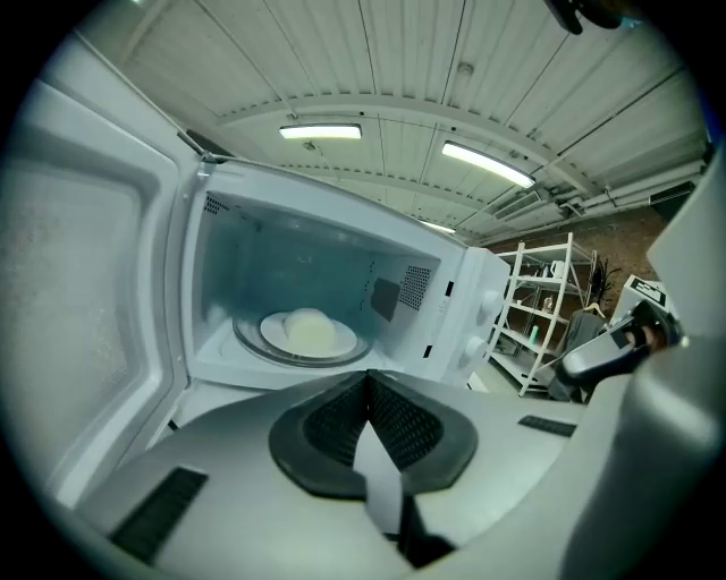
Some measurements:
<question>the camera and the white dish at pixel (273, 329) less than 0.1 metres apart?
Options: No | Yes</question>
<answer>No</answer>
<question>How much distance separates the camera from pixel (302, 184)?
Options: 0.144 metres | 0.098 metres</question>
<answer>0.144 metres</answer>
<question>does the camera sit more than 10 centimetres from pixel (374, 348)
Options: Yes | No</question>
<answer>Yes</answer>
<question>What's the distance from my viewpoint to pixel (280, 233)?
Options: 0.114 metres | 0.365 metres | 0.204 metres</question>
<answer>0.365 metres</answer>
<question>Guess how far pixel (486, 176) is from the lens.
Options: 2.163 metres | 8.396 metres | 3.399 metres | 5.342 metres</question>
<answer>2.163 metres</answer>
